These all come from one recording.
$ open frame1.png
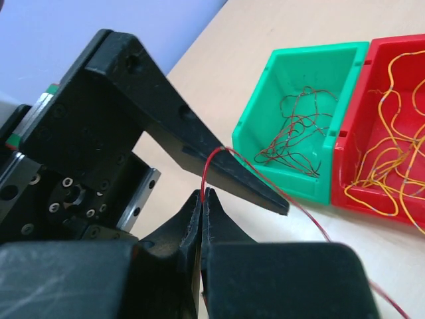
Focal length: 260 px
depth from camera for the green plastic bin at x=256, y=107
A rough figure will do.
33cm
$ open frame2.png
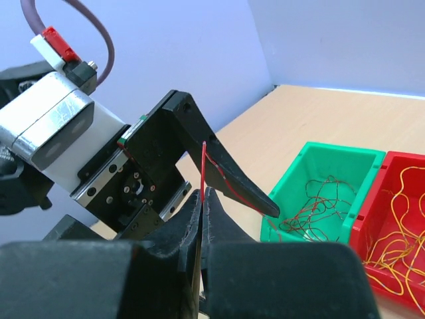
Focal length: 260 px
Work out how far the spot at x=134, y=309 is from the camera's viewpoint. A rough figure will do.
3cm
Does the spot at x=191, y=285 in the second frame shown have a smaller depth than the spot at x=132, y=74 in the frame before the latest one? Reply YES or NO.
YES
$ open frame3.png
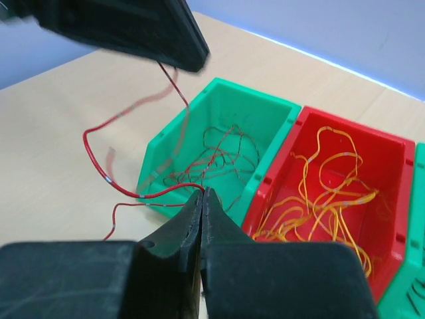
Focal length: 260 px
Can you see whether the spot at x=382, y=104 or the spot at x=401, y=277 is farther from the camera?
The spot at x=382, y=104
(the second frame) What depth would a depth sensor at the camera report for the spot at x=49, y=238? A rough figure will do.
14cm
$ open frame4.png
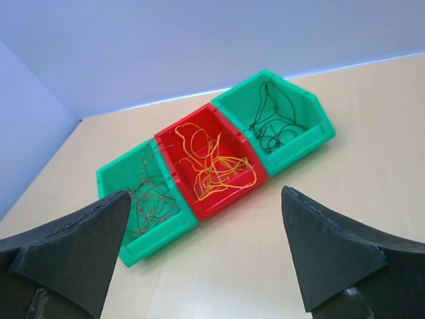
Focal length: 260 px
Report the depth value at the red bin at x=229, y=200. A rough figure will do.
38cm
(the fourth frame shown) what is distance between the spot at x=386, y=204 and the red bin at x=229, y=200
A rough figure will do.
20cm
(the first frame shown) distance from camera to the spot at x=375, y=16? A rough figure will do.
40cm
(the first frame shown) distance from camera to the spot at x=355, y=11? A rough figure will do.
42cm
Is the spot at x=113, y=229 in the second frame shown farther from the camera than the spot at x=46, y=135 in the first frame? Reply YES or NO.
YES
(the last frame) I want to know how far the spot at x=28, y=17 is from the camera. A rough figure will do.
62cm
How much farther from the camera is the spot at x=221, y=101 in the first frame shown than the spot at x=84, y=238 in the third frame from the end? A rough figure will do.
34cm
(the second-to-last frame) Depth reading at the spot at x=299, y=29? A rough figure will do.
53cm
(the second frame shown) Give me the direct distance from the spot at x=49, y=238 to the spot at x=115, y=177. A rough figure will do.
6cm
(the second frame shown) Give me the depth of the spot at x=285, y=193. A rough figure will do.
40cm
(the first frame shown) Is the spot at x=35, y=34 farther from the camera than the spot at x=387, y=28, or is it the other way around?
The spot at x=35, y=34
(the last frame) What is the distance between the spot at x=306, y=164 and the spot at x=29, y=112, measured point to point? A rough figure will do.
78cm
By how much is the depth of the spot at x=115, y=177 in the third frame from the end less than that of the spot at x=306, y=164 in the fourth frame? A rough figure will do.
22cm
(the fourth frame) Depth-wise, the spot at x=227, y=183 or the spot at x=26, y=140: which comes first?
The spot at x=227, y=183
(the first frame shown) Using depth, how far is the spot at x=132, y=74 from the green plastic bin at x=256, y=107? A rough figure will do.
24cm
